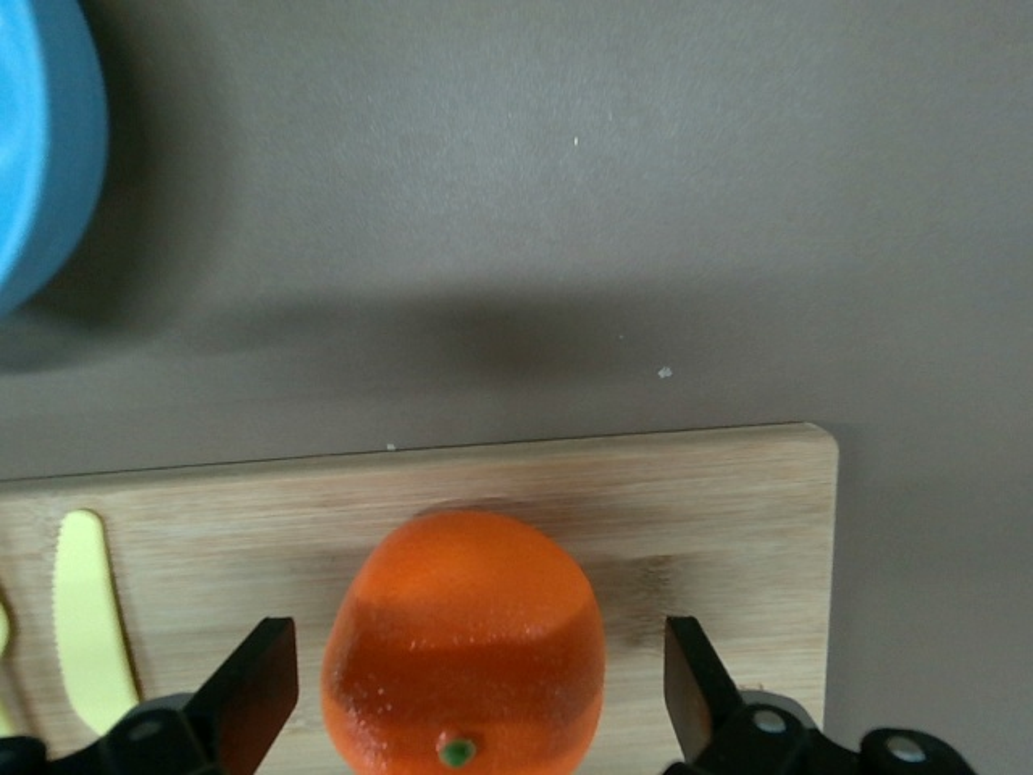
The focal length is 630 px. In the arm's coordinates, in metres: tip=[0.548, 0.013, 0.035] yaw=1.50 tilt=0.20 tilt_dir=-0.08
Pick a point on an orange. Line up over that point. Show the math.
Orange: pixel (464, 662)
Spot straight below the gripper: (482, 630)
Offset right in the picture ≈ -0.003 m
Offset up in the picture ≈ 0.008 m (measured in the arm's xy plane; from this camera angle, the point appears below the landing spot)
Picture right, in the arm's axes = (cos(yaw), sin(yaw)) = (cos(1.50), sin(1.50)) = (0.071, 0.997)
Picture up, in the arm's axes = (-sin(yaw), cos(yaw)) = (-0.997, 0.071)
Move = offset right × picture right + offset up × picture up = -0.003 × (0.071, 0.997) + 0.008 × (-0.997, 0.071) = (-0.008, -0.002) m
New position = tip + move = (0.548, 0.013) + (-0.008, -0.002) = (0.540, 0.011) m
Length of the move = √((-0.008)² + (-0.002)²) = 0.008 m
Already lined up (within 0.02 m)? 0.008 < 0.02, so yes
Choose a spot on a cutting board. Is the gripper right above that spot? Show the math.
Cutting board: pixel (701, 523)
Spot straight below the gripper: (482, 630)
Offset right in the picture ≈ 0.065 m
Offset up in the picture ≈ 0.013 m
Picture right, in the arm's axes = (cos(yaw), sin(yaw)) = (cos(1.50), sin(1.50)) = (0.071, 0.997)
Picture up, in the arm's axes = (-sin(yaw), cos(yaw)) = (-0.997, 0.071)
Move = offset right × picture right + offset up × picture up = 0.065 × (0.071, 0.997) + 0.013 × (-0.997, 0.071) = (-0.008, 0.066) m
New position = tip + move = (0.548, 0.013) + (-0.008, 0.066) = (0.540, 0.079) m
Length of the move = √((-0.008)² + 0.066²) = 0.066 m
Lined up (within 0.02 m)? 0.066 ≥ 0.02, so no
